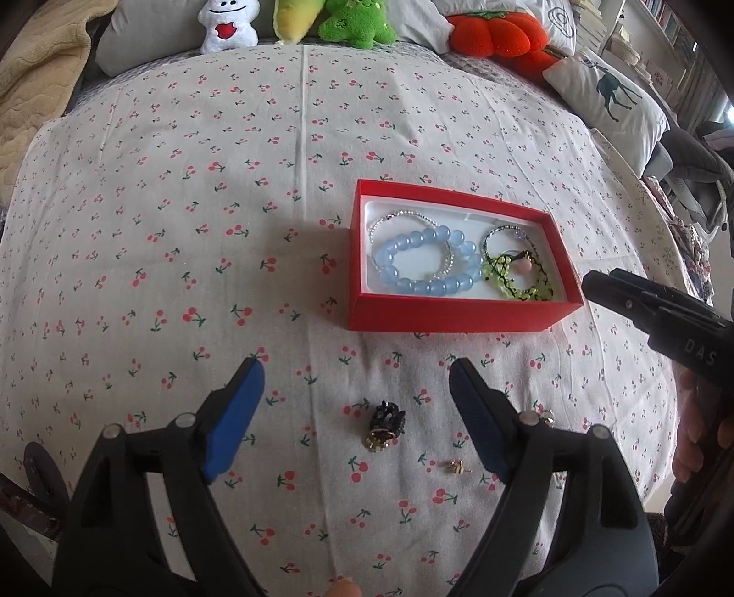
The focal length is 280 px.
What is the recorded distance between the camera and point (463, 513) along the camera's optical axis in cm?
13.8

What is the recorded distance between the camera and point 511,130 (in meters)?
0.35

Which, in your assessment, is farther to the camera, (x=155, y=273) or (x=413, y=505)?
(x=155, y=273)

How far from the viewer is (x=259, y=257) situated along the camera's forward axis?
0.661 ft

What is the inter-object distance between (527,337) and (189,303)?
0.887ft

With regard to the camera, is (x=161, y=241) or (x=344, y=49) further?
(x=344, y=49)

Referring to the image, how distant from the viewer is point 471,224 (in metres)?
0.21

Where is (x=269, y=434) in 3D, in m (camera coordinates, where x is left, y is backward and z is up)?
(0.053, -0.153, -0.090)

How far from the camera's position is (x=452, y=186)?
264 mm

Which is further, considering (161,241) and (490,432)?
(161,241)

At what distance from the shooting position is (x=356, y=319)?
0.585ft

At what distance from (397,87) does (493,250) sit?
0.27 m

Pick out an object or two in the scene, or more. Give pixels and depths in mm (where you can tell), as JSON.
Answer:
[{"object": "red box", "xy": [459, 318], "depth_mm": 178}, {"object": "green bead bracelet", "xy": [519, 290]}, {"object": "blue bead bracelet", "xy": [431, 287]}, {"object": "small gold earring", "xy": [457, 467], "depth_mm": 158}]

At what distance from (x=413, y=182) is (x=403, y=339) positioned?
0.506 feet

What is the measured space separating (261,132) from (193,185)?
0.10 metres

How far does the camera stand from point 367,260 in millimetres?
174

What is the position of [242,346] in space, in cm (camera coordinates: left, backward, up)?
(7.3, -17.1, -3.7)

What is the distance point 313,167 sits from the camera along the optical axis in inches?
9.82
